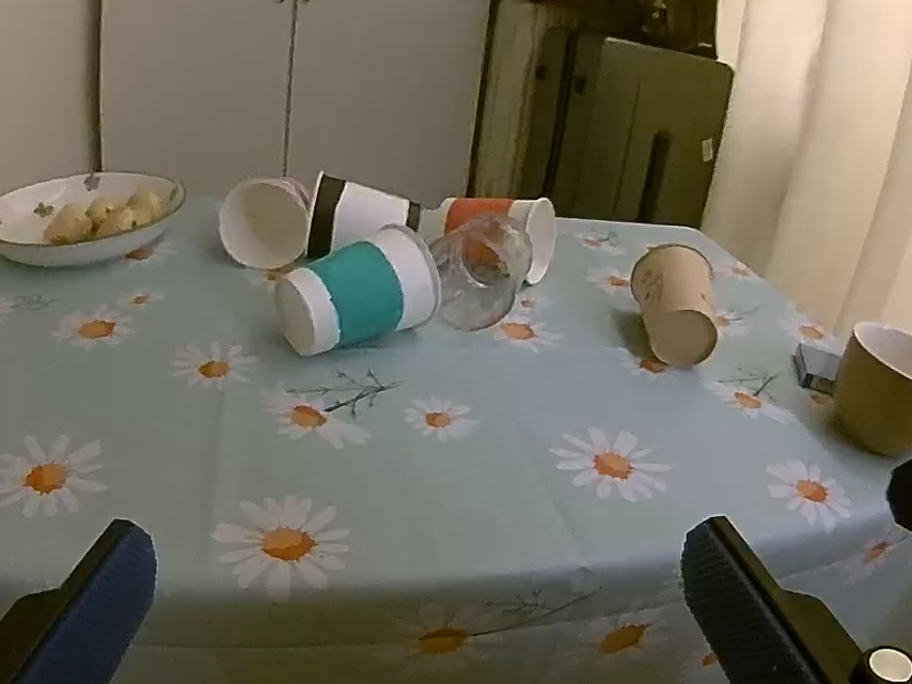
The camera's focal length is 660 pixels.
Prompt: Along the image's horizontal, which way should someone push the brown paper cup at <672, 281> to move it toward the teal-banded paper cup at <375, 286>, left or right? Answer in JSON.
Response: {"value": "left"}

Prompt: Shifting the brown paper cup at <672, 281> which way, right or left in the camera view, would widen the horizontal gap between it and the teal-banded paper cup at <375, 286>? Answer in JSON.
Response: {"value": "right"}

Prompt: If you were moving the plate at <13, 223> instead, would you move it right or left, as the camera sees it, to put it dead centre? Answer in JSON.
Response: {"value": "right"}

